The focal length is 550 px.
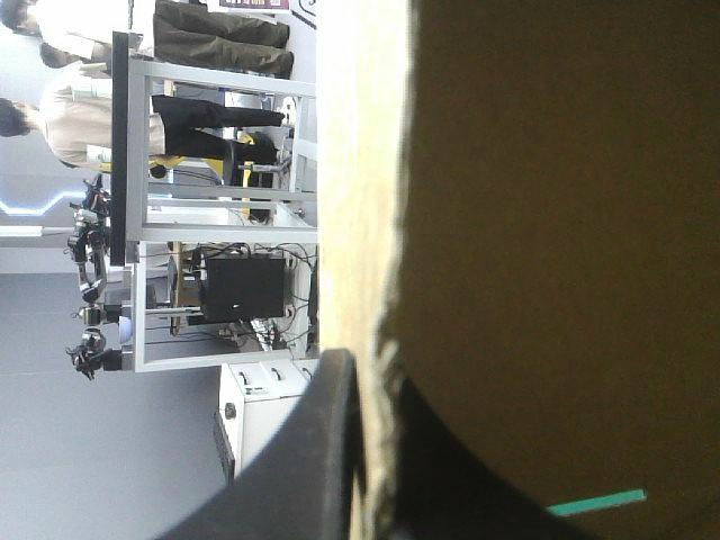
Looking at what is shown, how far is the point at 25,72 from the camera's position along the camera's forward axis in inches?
142.56

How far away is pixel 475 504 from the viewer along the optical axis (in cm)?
6.4

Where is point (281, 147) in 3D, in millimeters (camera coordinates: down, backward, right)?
(-700, -4101, -544)

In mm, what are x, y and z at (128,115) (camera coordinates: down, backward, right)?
(-449, -1969, -796)

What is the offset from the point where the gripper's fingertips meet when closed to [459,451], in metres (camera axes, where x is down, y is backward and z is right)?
(-0.003, 0.042, 0.013)

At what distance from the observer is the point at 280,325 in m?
3.682

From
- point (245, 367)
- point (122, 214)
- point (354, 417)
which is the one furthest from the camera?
point (245, 367)

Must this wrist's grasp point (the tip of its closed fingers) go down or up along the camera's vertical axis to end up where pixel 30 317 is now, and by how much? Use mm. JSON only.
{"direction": "down", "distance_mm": 480}

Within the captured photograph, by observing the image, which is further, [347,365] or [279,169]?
[279,169]

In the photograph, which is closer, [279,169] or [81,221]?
[81,221]

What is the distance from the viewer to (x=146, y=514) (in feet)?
8.785

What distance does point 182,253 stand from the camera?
150.78 inches

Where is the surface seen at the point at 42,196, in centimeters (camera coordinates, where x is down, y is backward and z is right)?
(-34.4, -415.4, -231.6)

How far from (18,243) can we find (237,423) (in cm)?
272.1

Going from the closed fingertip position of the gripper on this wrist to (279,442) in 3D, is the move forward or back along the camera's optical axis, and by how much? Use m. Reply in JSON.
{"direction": "back", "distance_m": 0.039}

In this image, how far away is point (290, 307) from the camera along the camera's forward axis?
3.606m

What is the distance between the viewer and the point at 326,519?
0.202ft

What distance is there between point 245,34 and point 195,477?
249.8cm

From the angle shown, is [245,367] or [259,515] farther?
[245,367]

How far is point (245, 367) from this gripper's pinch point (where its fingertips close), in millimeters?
2823

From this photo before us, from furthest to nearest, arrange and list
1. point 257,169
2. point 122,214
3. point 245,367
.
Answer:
point 257,169
point 245,367
point 122,214

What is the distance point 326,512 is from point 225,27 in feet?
11.425

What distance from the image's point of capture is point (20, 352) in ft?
11.482

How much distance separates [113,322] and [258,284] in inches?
33.98

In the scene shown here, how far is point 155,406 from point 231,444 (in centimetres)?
105.4

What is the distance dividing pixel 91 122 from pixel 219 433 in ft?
5.571

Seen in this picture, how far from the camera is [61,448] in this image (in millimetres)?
2916
